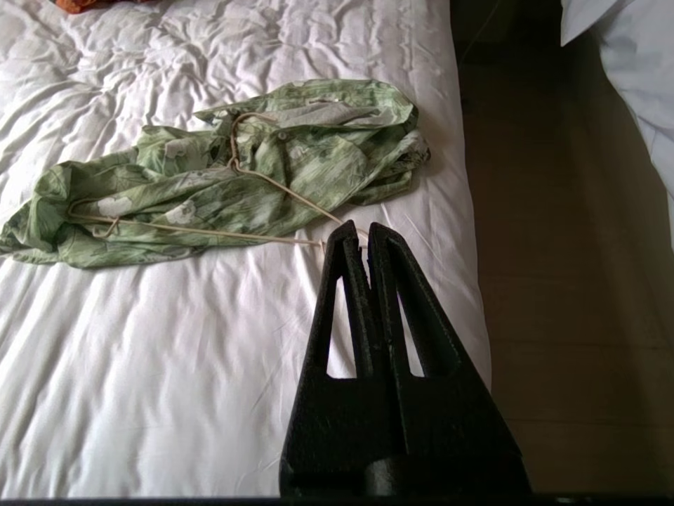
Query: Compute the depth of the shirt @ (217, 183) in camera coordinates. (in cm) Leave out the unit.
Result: 60.9
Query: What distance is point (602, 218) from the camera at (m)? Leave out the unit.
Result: 1.485
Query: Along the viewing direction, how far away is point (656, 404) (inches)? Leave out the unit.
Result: 44.7
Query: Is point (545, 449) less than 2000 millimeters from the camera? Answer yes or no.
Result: yes
